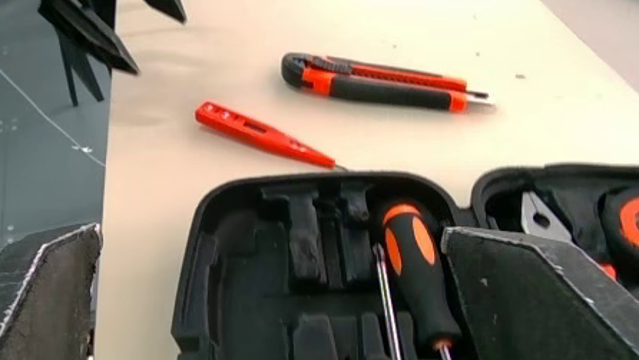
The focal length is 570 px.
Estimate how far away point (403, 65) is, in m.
0.451
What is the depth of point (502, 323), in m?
0.084
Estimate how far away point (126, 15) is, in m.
0.531
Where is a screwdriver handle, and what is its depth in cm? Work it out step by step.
Location: (413, 257)
Endpoints: (397, 284), (441, 267)
Size in pixels = √((441 - 397)² + (284 - 267)²) = 47 px
Real size ≈ 2.3 cm
Distance from the camera = focal length × real size / size in pixels = 570 × 2.3 / 47 = 27.9 cm
